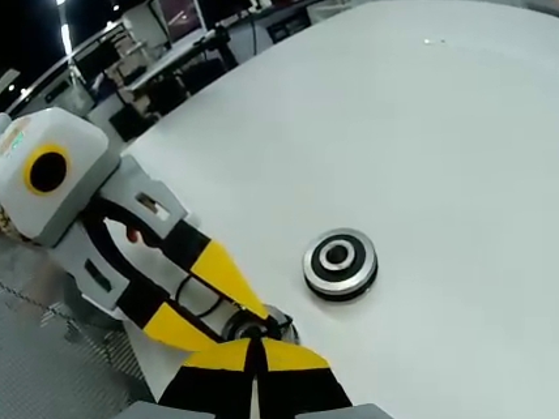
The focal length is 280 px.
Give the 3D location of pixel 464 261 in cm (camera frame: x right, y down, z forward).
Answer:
(10.9, 3.1, 13.4)

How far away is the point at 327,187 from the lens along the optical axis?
0.219m

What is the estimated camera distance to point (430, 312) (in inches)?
4.92

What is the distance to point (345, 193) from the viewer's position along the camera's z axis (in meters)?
0.207

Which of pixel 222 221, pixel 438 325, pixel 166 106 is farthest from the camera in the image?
pixel 166 106

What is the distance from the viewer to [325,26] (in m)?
0.671

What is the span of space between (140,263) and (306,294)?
0.552ft

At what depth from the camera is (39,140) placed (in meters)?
0.091

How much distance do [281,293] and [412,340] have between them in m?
0.085

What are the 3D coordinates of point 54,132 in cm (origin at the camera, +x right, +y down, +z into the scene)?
(-10.7, -3.7, 9.6)

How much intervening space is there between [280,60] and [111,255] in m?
0.537

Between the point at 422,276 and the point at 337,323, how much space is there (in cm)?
5.5

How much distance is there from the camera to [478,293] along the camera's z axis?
118 mm

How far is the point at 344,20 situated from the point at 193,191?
729mm

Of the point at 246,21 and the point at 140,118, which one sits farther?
the point at 140,118

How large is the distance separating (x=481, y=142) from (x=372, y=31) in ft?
1.499

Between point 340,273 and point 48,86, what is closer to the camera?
point 340,273

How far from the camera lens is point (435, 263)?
0.142m

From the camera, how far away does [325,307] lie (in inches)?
5.97

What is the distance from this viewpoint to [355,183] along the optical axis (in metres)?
0.211

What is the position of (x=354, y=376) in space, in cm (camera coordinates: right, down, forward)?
(3.9, 8.4, 11.8)

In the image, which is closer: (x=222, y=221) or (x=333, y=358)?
(x=333, y=358)

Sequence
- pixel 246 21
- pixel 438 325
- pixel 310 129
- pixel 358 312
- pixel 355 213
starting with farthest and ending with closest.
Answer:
pixel 246 21 → pixel 310 129 → pixel 355 213 → pixel 358 312 → pixel 438 325
